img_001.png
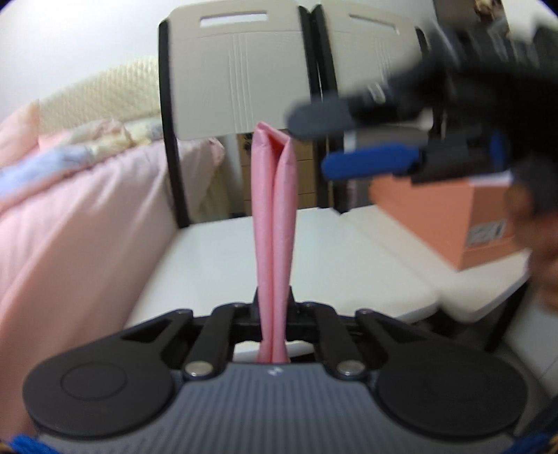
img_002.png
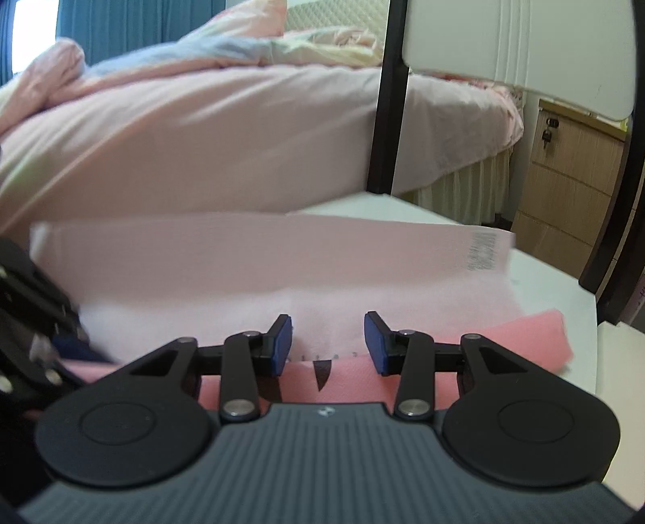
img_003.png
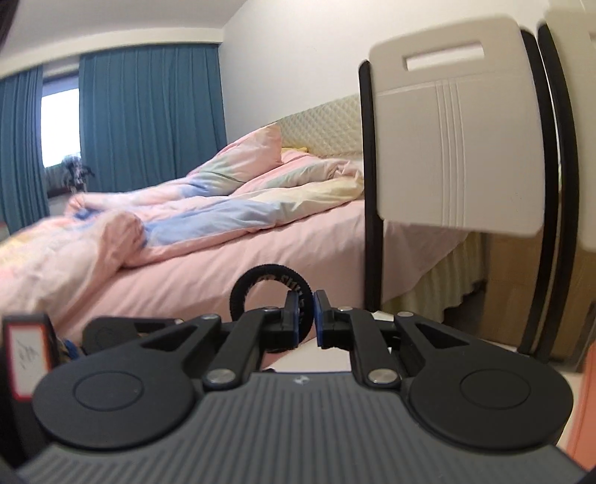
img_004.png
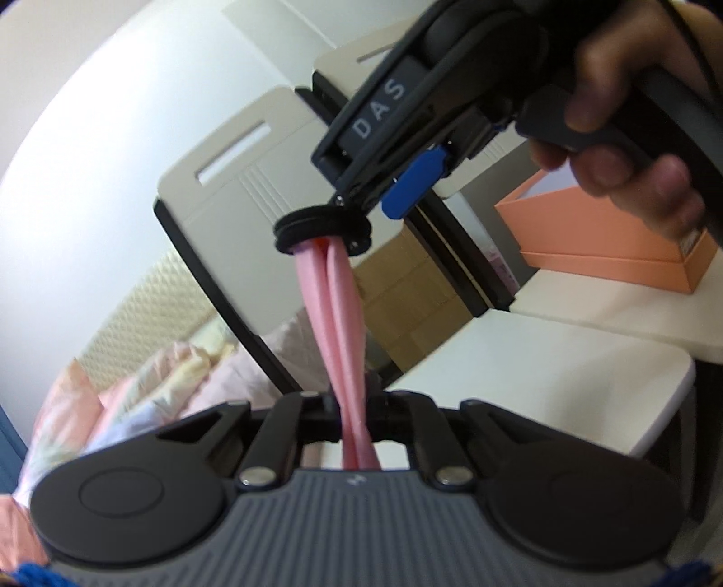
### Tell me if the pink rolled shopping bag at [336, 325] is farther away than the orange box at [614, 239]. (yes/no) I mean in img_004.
No.

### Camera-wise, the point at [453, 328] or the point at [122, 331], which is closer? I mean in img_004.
point at [453, 328]

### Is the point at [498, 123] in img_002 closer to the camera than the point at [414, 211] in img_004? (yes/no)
No.

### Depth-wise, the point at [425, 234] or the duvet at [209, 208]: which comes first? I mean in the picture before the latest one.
duvet at [209, 208]

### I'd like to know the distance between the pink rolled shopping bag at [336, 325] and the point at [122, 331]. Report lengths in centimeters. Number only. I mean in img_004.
158.5

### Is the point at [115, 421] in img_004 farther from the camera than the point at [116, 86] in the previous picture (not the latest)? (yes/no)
No.

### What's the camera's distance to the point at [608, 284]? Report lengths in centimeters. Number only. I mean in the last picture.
30.9

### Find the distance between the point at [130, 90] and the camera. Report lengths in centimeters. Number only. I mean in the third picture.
226.3

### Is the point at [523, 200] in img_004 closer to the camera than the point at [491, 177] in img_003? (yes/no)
No.

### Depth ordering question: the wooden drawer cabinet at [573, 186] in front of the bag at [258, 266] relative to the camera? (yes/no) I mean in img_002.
No.

